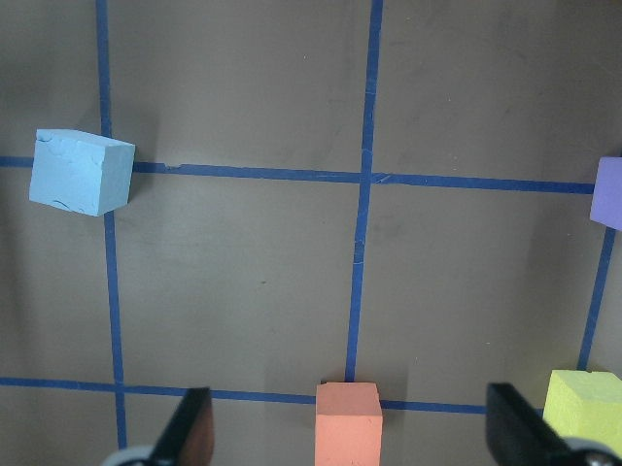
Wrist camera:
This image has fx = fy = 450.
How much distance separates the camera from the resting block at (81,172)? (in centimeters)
37.3 cm
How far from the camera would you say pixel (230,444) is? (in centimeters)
49.6 cm
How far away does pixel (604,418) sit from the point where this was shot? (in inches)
16.0 in
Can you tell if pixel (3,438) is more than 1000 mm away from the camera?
No
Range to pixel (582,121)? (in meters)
0.407 m
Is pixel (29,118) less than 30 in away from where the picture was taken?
Yes
